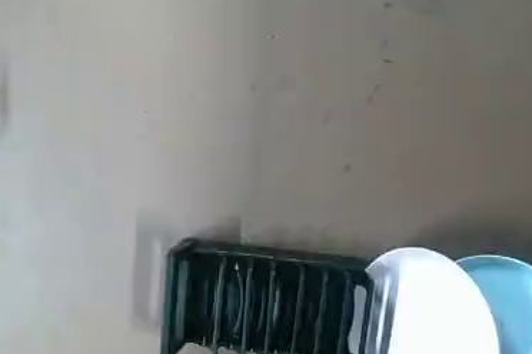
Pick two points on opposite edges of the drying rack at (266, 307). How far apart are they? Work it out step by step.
Actual size ≈ 21.6 cm
Edges: (163, 300), (369, 315)
Size in pixels = √((369 - 163)² + (315 - 300)²) = 207 px
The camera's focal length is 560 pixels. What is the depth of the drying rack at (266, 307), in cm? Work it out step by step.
Depth = focal length × actual size / size in pixels = 560 × 21.6 / 207 = 58.4 cm
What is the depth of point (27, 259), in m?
0.624
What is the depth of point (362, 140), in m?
0.592
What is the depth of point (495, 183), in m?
0.597
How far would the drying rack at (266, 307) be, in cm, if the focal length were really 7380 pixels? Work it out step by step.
Depth = focal length × actual size / size in pixels = 7380 × 21.6 / 207 = 770.1 cm
